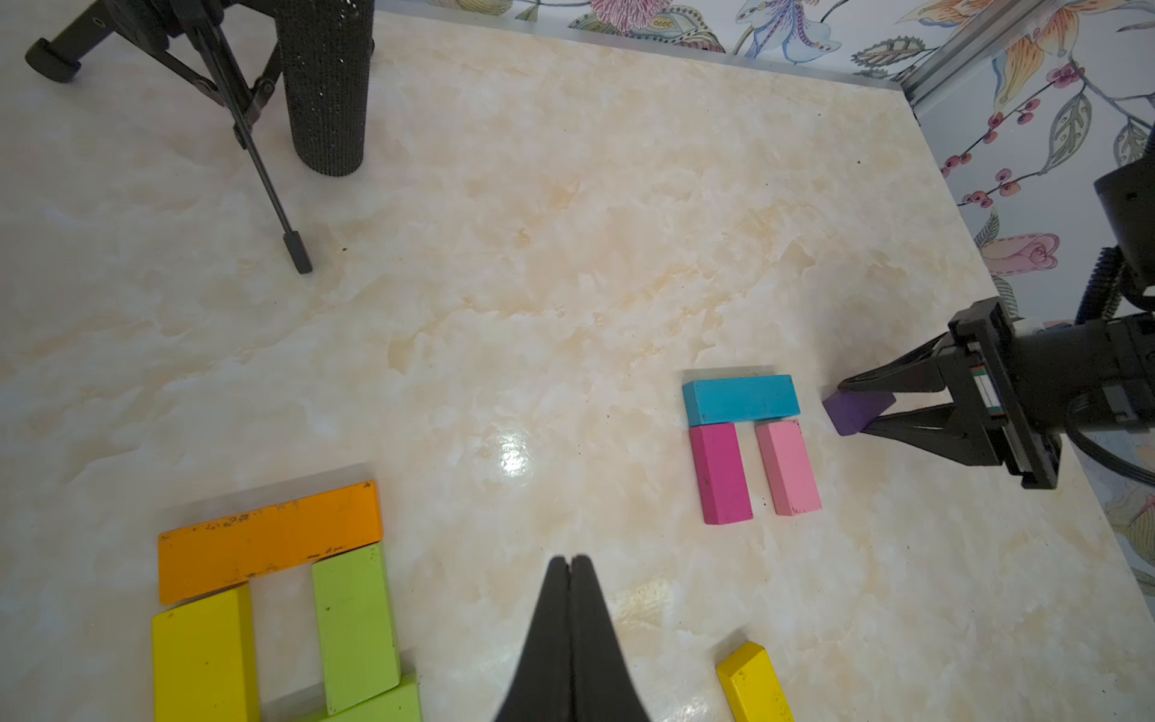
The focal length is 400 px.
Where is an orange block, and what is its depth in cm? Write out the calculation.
Location: (267, 538)
Edges: (258, 509), (276, 571)
Apparent span = √((276 - 258)² + (571 - 509)²) = 65 px
Physical span ≈ 2.8 cm
Distance = focal length · physical span / apparent span = 400 · 2.8 / 65 = 17.2 cm
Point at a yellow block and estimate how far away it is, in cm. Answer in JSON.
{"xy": [202, 657], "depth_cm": 16.9}
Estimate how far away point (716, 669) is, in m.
0.246
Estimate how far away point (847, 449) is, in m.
0.328
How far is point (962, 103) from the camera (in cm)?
53.8
